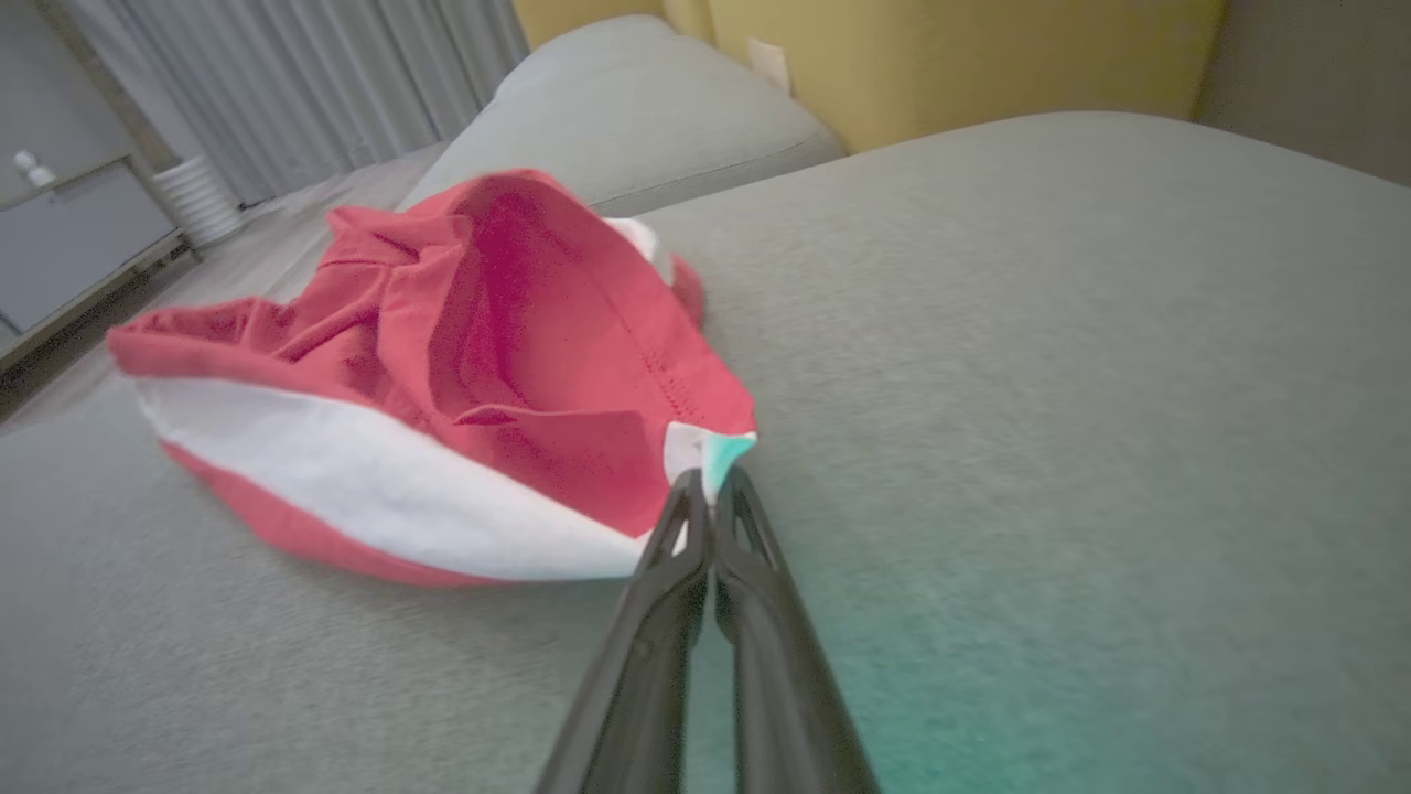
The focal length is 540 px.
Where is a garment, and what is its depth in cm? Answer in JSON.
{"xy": [443, 420], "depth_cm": 16.4}
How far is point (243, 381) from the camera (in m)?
0.188
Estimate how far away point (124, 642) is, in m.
0.169
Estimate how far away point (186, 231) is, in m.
2.411
